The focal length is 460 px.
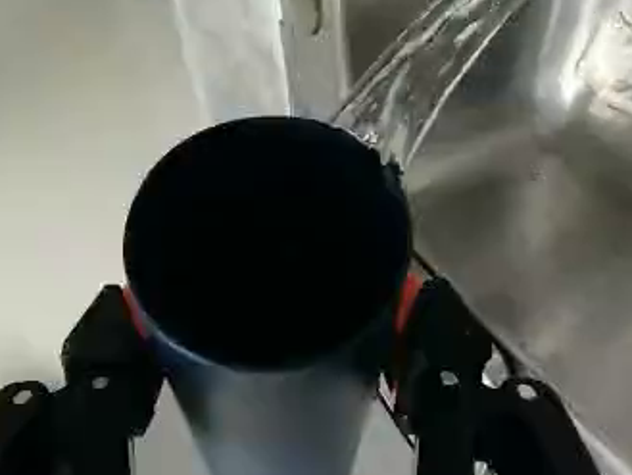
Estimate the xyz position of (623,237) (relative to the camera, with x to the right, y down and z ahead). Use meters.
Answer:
(0.209, -0.001, 0.336)

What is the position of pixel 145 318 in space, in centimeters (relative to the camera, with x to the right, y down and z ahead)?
(-4.1, 1.9, 10.9)

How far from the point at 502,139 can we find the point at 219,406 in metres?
0.374

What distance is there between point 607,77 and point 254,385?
0.401 m

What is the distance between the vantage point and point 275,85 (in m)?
0.469

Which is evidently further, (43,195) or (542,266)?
(43,195)

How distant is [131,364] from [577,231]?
1.061 feet

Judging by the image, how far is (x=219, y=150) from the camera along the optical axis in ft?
0.441

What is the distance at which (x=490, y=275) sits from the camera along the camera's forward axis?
1.107ft

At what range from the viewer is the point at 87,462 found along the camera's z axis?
0.346 feet

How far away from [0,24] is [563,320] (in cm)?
48.1

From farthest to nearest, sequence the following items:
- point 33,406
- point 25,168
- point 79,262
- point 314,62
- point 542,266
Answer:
point 79,262, point 25,168, point 314,62, point 542,266, point 33,406

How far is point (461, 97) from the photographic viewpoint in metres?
0.402

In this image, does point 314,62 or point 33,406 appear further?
point 314,62

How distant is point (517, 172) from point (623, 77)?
104mm

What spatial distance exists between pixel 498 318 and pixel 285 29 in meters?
0.302

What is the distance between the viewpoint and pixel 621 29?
35.0cm

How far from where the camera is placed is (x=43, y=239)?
49.2cm

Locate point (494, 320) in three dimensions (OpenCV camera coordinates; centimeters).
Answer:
(11.3, 5.1, 31.4)

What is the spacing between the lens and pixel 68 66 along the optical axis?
1.288 feet

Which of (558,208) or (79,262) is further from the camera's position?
(79,262)

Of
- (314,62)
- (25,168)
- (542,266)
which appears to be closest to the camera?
(542,266)

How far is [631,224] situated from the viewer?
34.4cm
